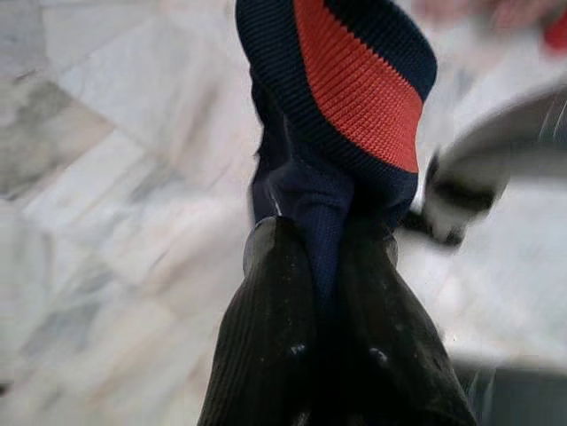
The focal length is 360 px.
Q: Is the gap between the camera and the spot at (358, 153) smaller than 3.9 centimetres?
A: No
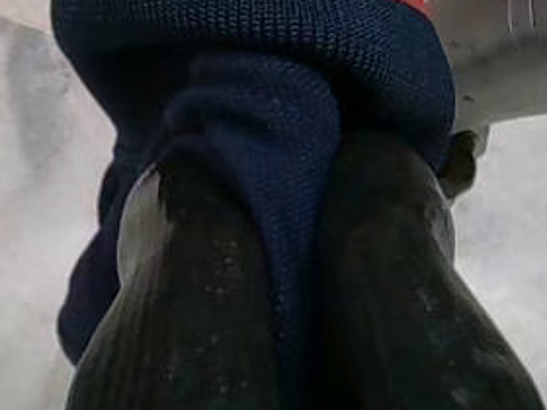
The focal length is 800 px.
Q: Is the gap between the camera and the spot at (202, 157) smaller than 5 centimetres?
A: No
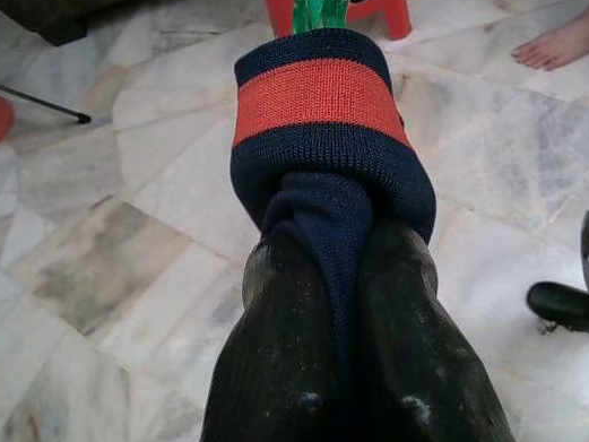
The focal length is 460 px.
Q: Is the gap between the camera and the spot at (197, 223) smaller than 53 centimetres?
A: No
